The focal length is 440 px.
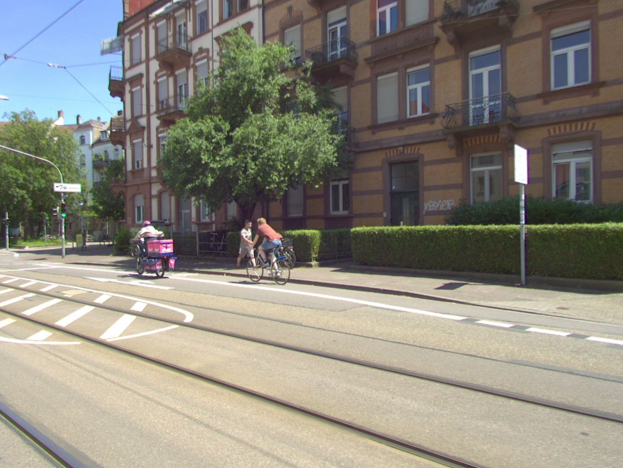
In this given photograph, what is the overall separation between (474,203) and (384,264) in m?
4.81

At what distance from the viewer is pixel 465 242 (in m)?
11.3

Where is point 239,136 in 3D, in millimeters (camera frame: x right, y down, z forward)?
(-2485, -3259, 14869)

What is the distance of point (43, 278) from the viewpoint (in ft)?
40.9

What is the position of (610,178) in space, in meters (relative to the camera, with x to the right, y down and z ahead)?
(8.98, -1.64, 14.35)

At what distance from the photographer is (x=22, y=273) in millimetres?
14359

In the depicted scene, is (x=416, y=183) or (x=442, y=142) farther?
(x=416, y=183)

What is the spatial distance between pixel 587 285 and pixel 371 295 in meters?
4.48

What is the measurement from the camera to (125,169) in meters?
31.8

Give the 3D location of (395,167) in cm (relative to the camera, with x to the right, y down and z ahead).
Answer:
(358, -278, 1941)

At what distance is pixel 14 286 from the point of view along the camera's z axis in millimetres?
10993

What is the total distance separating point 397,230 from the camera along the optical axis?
1238 cm

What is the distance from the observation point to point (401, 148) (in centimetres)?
1813

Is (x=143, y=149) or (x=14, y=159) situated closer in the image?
(x=143, y=149)

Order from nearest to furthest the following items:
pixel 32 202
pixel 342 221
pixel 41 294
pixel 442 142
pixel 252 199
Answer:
pixel 41 294 < pixel 252 199 < pixel 442 142 < pixel 342 221 < pixel 32 202

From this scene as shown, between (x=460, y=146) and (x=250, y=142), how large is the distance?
774 cm

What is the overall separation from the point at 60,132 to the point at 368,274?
135ft

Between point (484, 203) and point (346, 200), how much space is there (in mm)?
6714

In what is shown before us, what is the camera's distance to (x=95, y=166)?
67387 mm

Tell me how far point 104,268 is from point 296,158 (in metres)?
8.43

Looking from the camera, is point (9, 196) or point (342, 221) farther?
point (9, 196)

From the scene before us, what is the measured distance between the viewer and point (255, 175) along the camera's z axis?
14.8 m

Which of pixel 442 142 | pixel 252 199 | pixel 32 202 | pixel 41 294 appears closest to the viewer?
pixel 41 294
